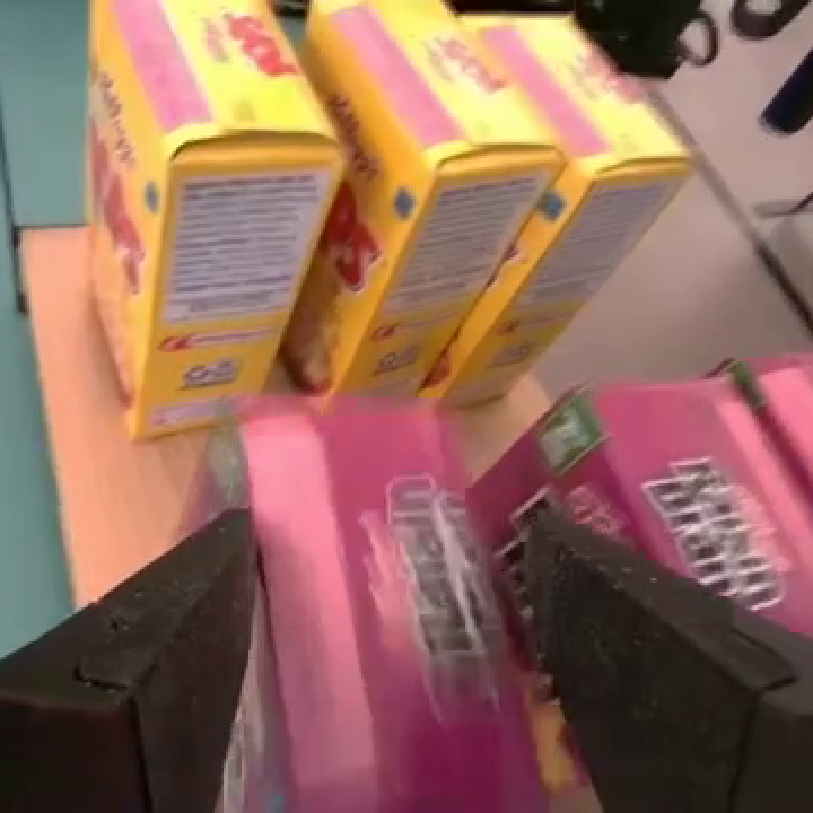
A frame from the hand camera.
Measured left/right from the fingertips, the pink box at <376, 590> sits 0.3 cm to the left.
From the hand camera's perspective, the pink box at <376, 590> is offset from the gripper centerline by 0.5 cm down.
